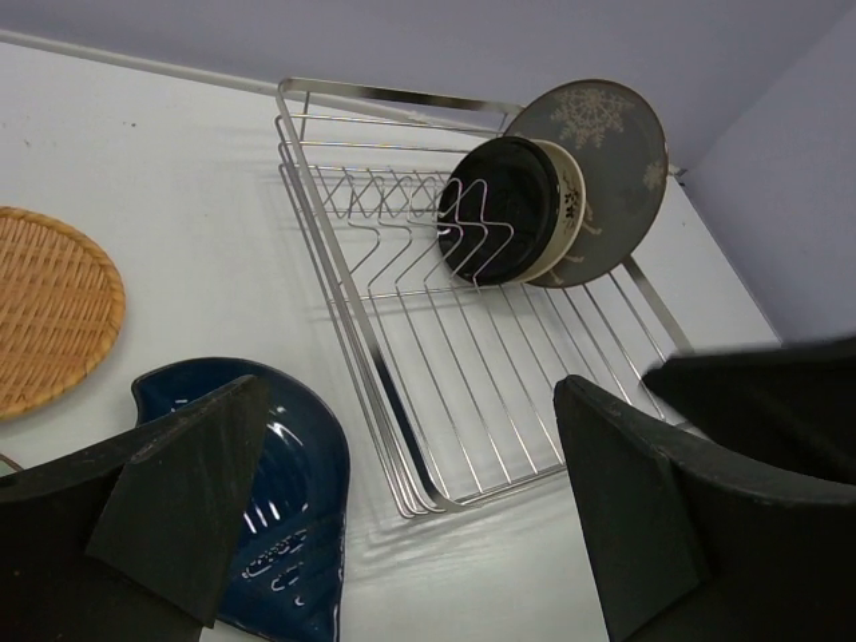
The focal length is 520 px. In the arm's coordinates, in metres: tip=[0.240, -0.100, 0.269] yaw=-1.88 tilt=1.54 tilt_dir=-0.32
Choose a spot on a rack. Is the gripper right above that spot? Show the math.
Rack: pixel (456, 361)
Spot straight below the gripper: (282, 566)
Error right in the image ~ 0.138 m
Error up in the image ~ 0.200 m
Image right, in the arm's axes = (cos(yaw), sin(yaw)) = (cos(-1.88), sin(-1.88)) = (-0.304, -0.953)
Image up, in the arm's axes = (-sin(yaw), cos(yaw)) = (0.953, -0.304)
Move = error right * image right + error up * image up = 0.138 * (-0.304, -0.953) + 0.200 * (0.953, -0.304) = (0.149, -0.192) m
Goal = tip + move = (0.240, -0.100) + (0.149, -0.192) = (0.389, -0.292) m
Distance to move = sqrt(0.149**2 + (-0.192)**2) = 0.243 m
Lined up (within 0.02 m)? 0.243 >= 0.02, so no
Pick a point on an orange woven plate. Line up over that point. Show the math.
Orange woven plate: pixel (60, 284)
Spot straight below the gripper: (282, 566)
Error right in the image ~ -0.193 m
Error up in the image ~ 0.183 m
Image right, in the arm's axes = (cos(yaw), sin(yaw)) = (cos(-1.88), sin(-1.88)) = (-0.304, -0.953)
Image up, in the arm's axes = (-sin(yaw), cos(yaw)) = (0.953, -0.304)
Move = error right * image right + error up * image up = -0.193 * (-0.304, -0.953) + 0.183 * (0.953, -0.304) = (0.233, 0.128) m
Goal = tip + move = (0.240, -0.100) + (0.233, 0.128) = (0.473, 0.028) m
Distance to move = sqrt(0.233**2 + 0.128**2) = 0.266 m
Lined up to begin with (within 0.02 m)? 0.266 >= 0.02, so no
